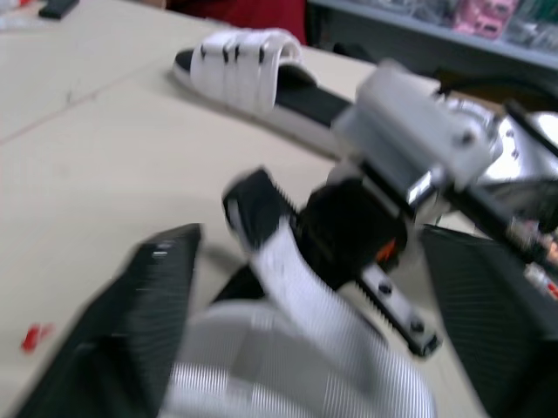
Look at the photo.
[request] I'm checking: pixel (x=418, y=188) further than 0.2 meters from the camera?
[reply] Nope
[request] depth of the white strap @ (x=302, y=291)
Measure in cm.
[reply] 10 centimeters
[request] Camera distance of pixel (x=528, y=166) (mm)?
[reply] 186 millimeters
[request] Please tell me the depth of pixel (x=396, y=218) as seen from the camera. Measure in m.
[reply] 0.15 meters
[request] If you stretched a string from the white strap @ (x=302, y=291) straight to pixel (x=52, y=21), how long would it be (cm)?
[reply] 57 centimeters
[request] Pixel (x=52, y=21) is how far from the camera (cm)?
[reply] 47 centimeters
